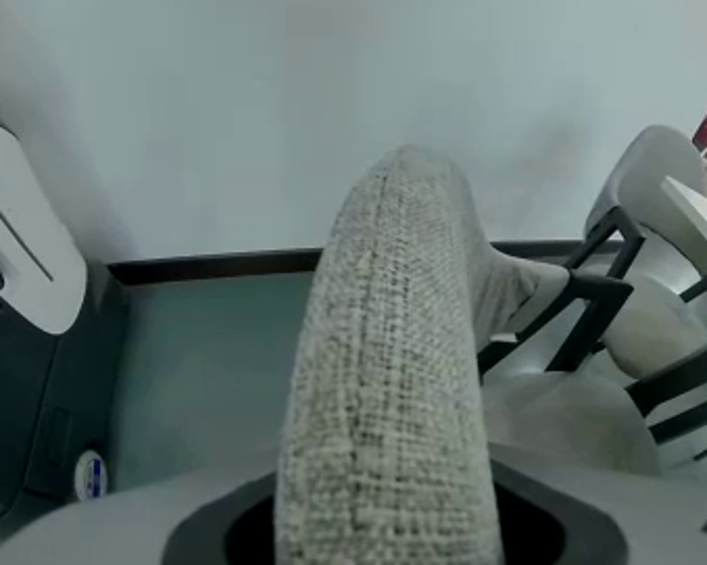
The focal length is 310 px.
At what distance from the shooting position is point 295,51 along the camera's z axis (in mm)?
601

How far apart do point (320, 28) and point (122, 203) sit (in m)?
0.68

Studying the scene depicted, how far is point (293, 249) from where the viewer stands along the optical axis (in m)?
1.01

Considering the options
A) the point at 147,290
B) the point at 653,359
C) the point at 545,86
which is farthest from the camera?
the point at 147,290

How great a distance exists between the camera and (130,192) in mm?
753

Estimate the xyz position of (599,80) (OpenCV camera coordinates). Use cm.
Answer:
(76.6, -65.3, 71.5)

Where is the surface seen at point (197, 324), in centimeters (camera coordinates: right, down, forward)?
(-46.5, 12.3, 89.3)

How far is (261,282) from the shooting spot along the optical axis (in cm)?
102.8

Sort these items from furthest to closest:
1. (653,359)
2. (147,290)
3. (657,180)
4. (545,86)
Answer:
1. (147,290)
2. (545,86)
3. (657,180)
4. (653,359)

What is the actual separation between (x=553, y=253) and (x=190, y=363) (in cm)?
149.8

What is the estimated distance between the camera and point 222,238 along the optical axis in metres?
0.93

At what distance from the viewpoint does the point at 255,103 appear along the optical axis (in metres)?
0.67

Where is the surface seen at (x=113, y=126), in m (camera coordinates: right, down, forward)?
(-0.579, -0.366, 0.618)

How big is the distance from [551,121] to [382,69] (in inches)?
22.89

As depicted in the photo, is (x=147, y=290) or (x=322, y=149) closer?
(x=322, y=149)

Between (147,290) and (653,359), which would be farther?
(147,290)

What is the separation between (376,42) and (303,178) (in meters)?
0.39

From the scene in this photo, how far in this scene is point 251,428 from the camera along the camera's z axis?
0.73 m

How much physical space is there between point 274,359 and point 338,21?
852mm

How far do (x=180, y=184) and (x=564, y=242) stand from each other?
1.51m

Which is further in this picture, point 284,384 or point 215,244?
point 215,244

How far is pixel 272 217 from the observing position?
2.994 ft

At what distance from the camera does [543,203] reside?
1069 millimetres
